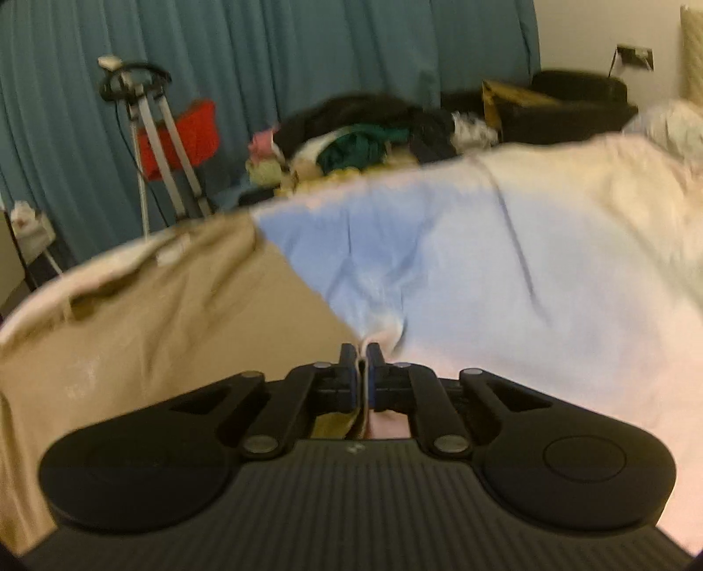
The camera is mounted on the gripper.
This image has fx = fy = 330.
> How far back from the lens is point (558, 323) (centimeters)?
Approximately 19.7 cm
> Determine whether point (545, 163) or point (410, 290) is closer to the camera.
Point (410, 290)
> Estimate the real-world distance between point (150, 33) and point (410, 290). I need it in centimeters.
Approximately 165.2 cm
> Find the real distance, not the image one, between point (558, 323) and point (126, 172). I need it in centimeters.
Approximately 175.4 cm
> How much distance separates the camera from point (150, 33) (centimeters)?
Approximately 94.5 cm
> Work out which of point (126, 172) and point (208, 52) is closer to the camera.
Point (208, 52)
> Depth of point (246, 196) from the viewer (centimeters)?
Approximately 112.6 cm
> need distance point (545, 163) to point (208, 52)
I need it in centimeters.
Approximately 140.7 cm
